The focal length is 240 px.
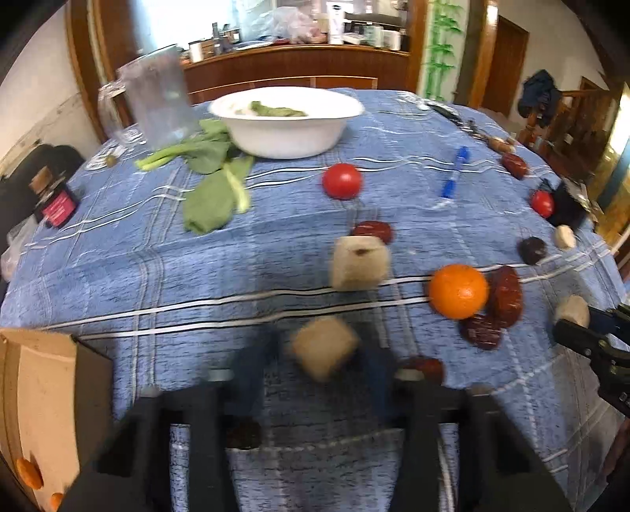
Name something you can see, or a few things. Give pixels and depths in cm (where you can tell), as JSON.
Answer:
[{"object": "cardboard box", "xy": [42, 397]}, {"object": "tan chunk", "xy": [325, 350], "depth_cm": 10.1}, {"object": "dark fruit", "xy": [245, 432], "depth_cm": 9.4}]

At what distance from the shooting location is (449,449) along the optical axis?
8.5 centimetres

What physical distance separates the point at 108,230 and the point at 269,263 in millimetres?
188

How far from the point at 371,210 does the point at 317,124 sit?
0.087 m

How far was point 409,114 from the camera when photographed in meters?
0.301

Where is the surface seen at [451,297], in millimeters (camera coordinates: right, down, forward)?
(73, 17, 114)

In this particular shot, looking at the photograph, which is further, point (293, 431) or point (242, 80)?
point (242, 80)

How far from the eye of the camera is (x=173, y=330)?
125mm

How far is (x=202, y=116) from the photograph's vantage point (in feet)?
1.033

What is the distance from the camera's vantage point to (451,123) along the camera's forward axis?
0.289 meters

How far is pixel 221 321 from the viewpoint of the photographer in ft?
0.423

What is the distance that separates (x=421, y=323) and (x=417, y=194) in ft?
0.364

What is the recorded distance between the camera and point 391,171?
0.207m

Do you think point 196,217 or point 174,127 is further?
point 174,127

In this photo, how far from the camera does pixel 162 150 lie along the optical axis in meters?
0.234

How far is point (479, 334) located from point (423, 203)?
0.111 metres

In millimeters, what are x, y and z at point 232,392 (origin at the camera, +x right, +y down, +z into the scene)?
(-28, 44, 72)
